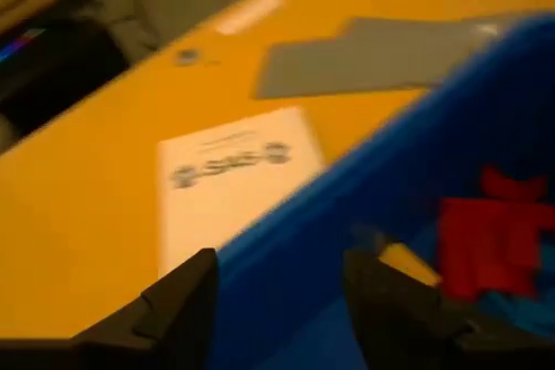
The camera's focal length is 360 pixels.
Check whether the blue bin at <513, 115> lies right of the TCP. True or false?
true

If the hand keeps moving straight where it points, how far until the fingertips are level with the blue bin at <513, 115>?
I'd say 0.295 meters.

